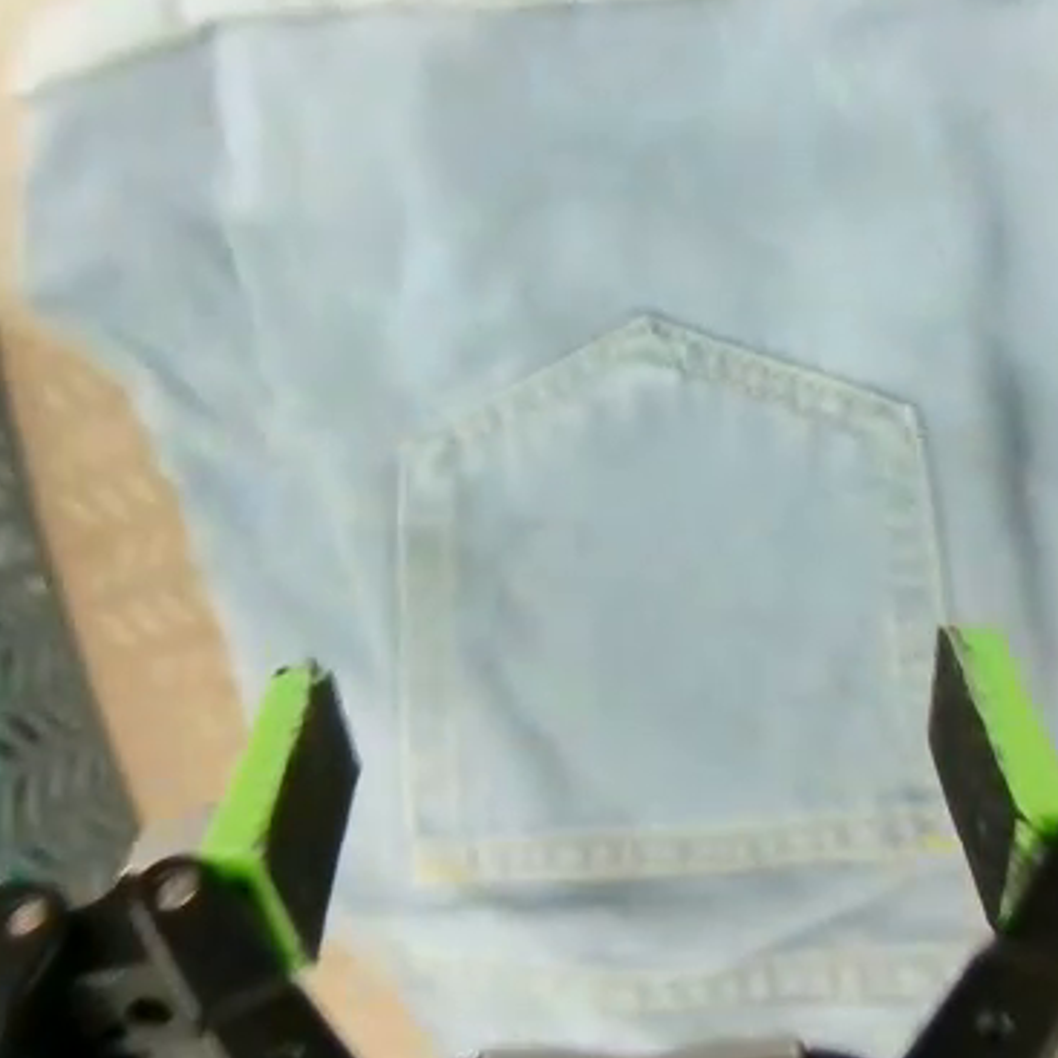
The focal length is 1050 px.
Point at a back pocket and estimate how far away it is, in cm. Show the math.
Position in the image: (670, 569)
Edge pixels: (664, 320), (679, 874)
Span in the image = √((679 − 664)² + (874 − 320)²) = 554 px
Physical span ≈ 12.5 cm
Depth = focal length × physical span ÷ span in the image = 1050 × 12.5 ÷ 554 = 23.7 cm
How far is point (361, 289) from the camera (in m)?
0.230
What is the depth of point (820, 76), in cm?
21.1
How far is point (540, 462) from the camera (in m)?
0.232
